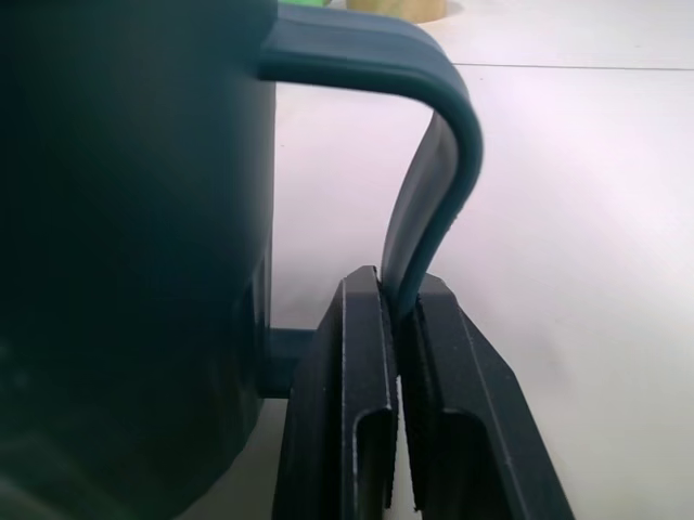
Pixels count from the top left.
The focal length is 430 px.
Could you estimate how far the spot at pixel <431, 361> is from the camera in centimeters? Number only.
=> 6.3
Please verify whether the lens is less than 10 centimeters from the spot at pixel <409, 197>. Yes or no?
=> Yes
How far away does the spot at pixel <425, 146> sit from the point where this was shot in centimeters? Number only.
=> 6.7
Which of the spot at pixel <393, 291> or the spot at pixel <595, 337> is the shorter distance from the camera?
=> spot at pixel <393, 291>
